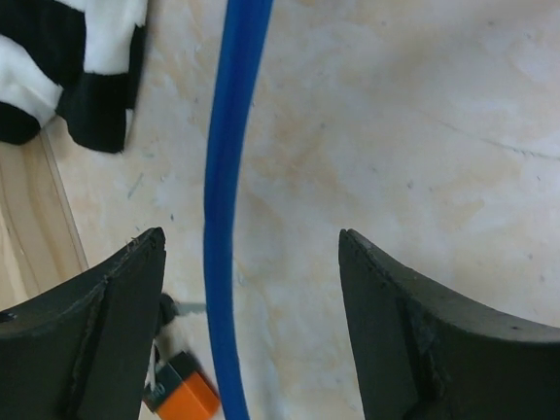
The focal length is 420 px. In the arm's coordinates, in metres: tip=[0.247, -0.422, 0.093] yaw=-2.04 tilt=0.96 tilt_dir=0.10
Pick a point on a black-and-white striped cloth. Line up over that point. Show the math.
Black-and-white striped cloth: at (22, 20)
Spot straight below the gripper: (344, 213)
Gap right in the image ≈ -0.228 m
Gap up in the image ≈ 0.121 m
Image right, in the arm's axes = (cos(yaw), sin(yaw)) = (cos(-2.04), sin(-2.04)) = (-0.452, -0.892)
Image up, in the arm's axes = (-sin(yaw), cos(yaw)) = (0.892, -0.452)
Move = gap right × image right + gap up × image up = -0.228 × (-0.452, -0.892) + 0.121 × (0.892, -0.452) = (0.211, 0.149) m
Target = tip + move = (0.247, -0.422) + (0.211, 0.149) = (0.458, -0.273) m
Length of the move = √(0.211² + 0.149²) = 0.258 m
Lined up already (within 0.02 m)? 0.258 ≥ 0.02, so no
